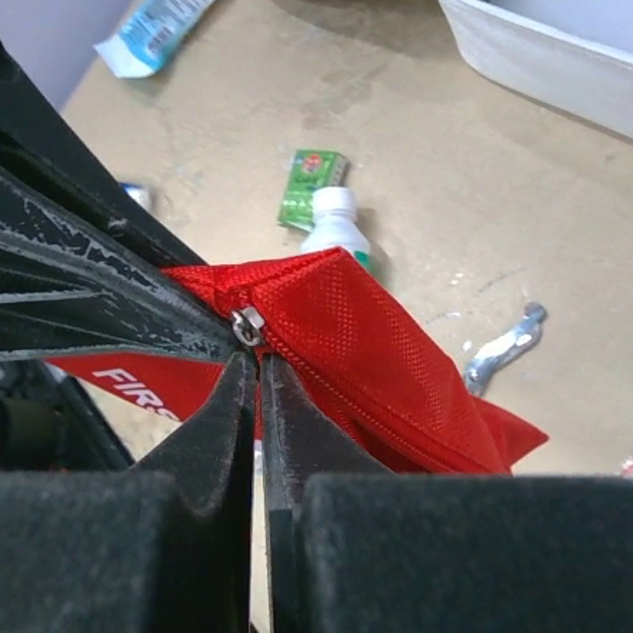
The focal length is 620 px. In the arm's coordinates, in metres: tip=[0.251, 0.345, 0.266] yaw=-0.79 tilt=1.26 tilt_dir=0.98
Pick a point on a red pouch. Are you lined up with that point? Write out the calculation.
Red pouch: at (377, 375)
Spot straight below the gripper: (498, 439)
Error right in the picture ≈ 0.028 m (as if seen from straight overhead; perspective puts the point's pixel left of the landing spot)
Error up in the picture ≈ -0.005 m (as if seen from straight overhead; perspective puts the point's pixel above the landing spot)
Picture right, in the arm's axes = (cos(yaw), sin(yaw)) = (cos(-0.79), sin(-0.79)) = (0.704, -0.710)
Picture up, in the arm's axes = (-sin(yaw), cos(yaw)) = (0.710, 0.704)
Move = error right · picture right + error up · picture up = 0.028 · (0.704, -0.710) + (-0.005) · (0.710, 0.704) = (0.016, -0.023) m
New position = tip + move = (0.251, 0.345) + (0.016, -0.023) = (0.267, 0.322) m
Length of the move = √(0.016² + (-0.023)²) = 0.028 m
Lined up (within 0.02 m)? 0.028 ≥ 0.02, so no
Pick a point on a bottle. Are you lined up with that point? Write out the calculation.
Bottle: at (327, 222)
Spot straight below the gripper: (498, 439)
Error right in the picture ≈ -0.083 m
Error up in the picture ≈ 0.138 m
Picture right, in the arm's axes = (cos(yaw), sin(yaw)) = (cos(-0.79), sin(-0.79)) = (0.704, -0.710)
Picture up, in the arm's axes = (-sin(yaw), cos(yaw)) = (0.710, 0.704)
Move = error right · picture right + error up · picture up = -0.083 · (0.704, -0.710) + 0.138 · (0.710, 0.704) = (0.040, 0.156) m
New position = tip + move = (0.251, 0.345) + (0.040, 0.156) = (0.291, 0.501) m
Length of the move = √(0.040² + 0.156²) = 0.161 m
Lined up (within 0.02 m)? 0.161 ≥ 0.02, so no
